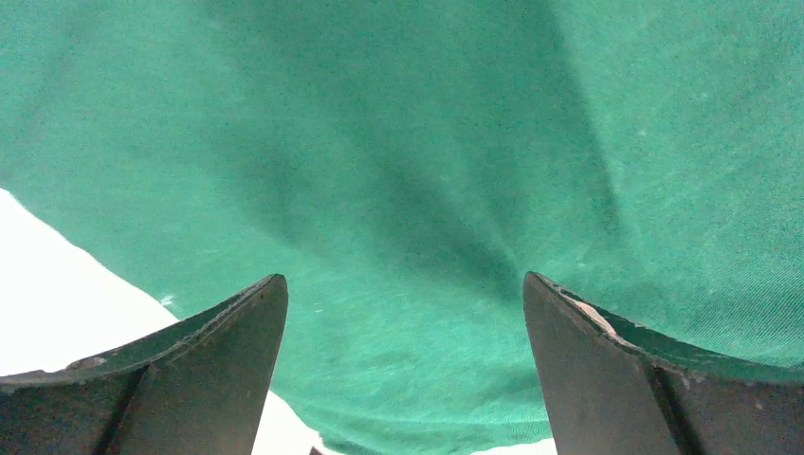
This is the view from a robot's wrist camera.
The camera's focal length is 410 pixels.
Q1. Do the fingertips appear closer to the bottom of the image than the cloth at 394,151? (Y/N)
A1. Y.

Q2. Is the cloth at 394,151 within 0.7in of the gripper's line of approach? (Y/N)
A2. N

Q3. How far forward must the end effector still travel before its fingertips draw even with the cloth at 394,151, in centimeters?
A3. The gripper's remaining advance to be level with the cloth at 394,151 is 3.3cm.

